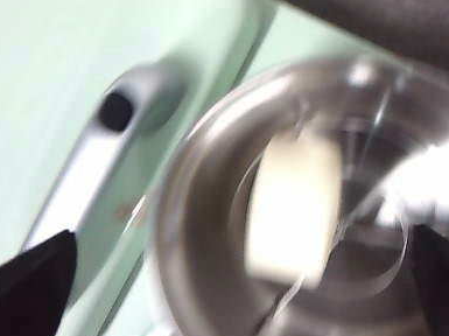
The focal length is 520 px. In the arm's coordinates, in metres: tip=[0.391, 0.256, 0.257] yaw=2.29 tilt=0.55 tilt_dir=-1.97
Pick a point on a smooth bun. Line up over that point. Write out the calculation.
Smooth bun: pixel (290, 204)
Going straight down, the gripper lands at: (302, 218)
Gap right in the image ≈ -0.005 m
Gap up in the image ≈ 0.005 m
Image right, in the arm's axes = (cos(yaw), sin(yaw)) = (cos(2.29), sin(2.29)) = (-0.659, 0.752)
Image up, in the arm's axes = (-sin(yaw), cos(yaw)) = (-0.752, -0.659)
Move = gap right × image right + gap up × image up = -0.005 × (-0.659, 0.752) + 0.005 × (-0.752, -0.659) = (0.000, -0.007) m
Goal = tip + move = (0.391, 0.256) + (0.000, -0.007) = (0.391, 0.249) m
Length of the move = √(0.000² + (-0.007)²) = 0.007 m
Lined up before moving (within 0.02 m)? 0.007 < 0.02, so yes
